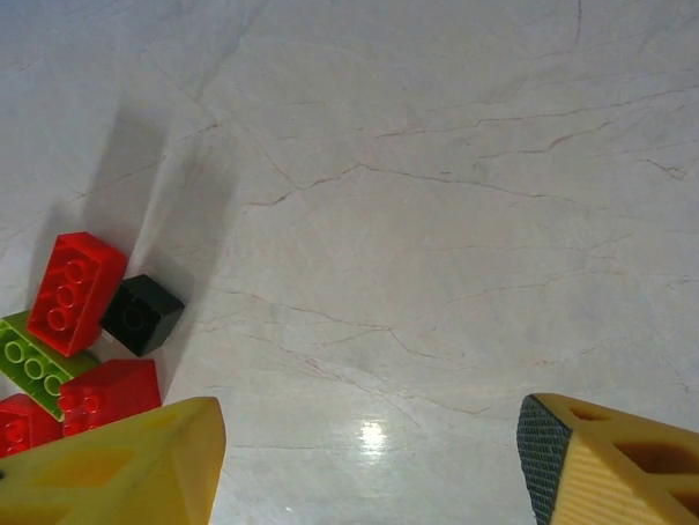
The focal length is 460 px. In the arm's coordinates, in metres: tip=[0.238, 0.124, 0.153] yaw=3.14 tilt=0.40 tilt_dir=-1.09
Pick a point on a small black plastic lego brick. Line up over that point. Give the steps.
Small black plastic lego brick: at (142, 316)
Spot straight below the gripper: (425, 289)
Gap right in the image ≈ -0.150 m
Gap up in the image ≈ -0.015 m
Image right, in the arm's axes = (cos(yaw), sin(yaw)) = (cos(3.14), sin(3.14)) = (-1.000, 0.002)
Image up, in the arm's axes = (-sin(yaw), cos(yaw)) = (-0.002, -1.000)
Move = gap right * image right + gap up * image up = -0.150 * (-1.000, 0.002) + (-0.015) * (-0.002, -1.000) = (0.150, 0.015) m
Goal = tip + move = (0.238, 0.124) + (0.150, 0.015) = (0.388, 0.139) m
Distance to move = sqrt(0.150^2 + 0.015^2) = 0.151 m
Already lined up (within 0.02 m)? 0.151 >= 0.02, so no
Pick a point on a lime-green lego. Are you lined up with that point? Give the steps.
Lime-green lego: at (29, 362)
Spot straight below the gripper: (425, 289)
Gap right in the image ≈ -0.233 m
Gap up in the image ≈ -0.047 m
Image right, in the arm's axes = (cos(yaw), sin(yaw)) = (cos(3.14), sin(3.14)) = (-1.000, 0.002)
Image up, in the arm's axes = (-sin(yaw), cos(yaw)) = (-0.002, -1.000)
Move = gap right * image right + gap up * image up = -0.233 * (-1.000, 0.002) + (-0.047) * (-0.002, -1.000) = (0.233, 0.047) m
Goal = tip + move = (0.238, 0.124) + (0.233, 0.047) = (0.471, 0.171) m
Distance to move = sqrt(0.233^2 + 0.047^2) = 0.238 m
Lined up (within 0.02 m)? 0.238 >= 0.02, so no
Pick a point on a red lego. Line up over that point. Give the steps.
Red lego: at (86, 270)
Spot straight below the gripper: (425, 289)
Gap right in the image ≈ -0.185 m
Gap up in the image ≈ 0.010 m
Image right, in the arm's axes = (cos(yaw), sin(yaw)) = (cos(3.14), sin(3.14)) = (-1.000, 0.002)
Image up, in the arm's axes = (-sin(yaw), cos(yaw)) = (-0.002, -1.000)
Move = gap right * image right + gap up * image up = -0.185 * (-1.000, 0.002) + 0.010 * (-0.002, -1.000) = (0.185, -0.010) m
Goal = tip + move = (0.238, 0.124) + (0.185, -0.010) = (0.423, 0.114) m
Distance to move = sqrt(0.185^2 + (-0.010)^2) = 0.185 m
Already lined up (within 0.02 m)? 0.185 >= 0.02, so no
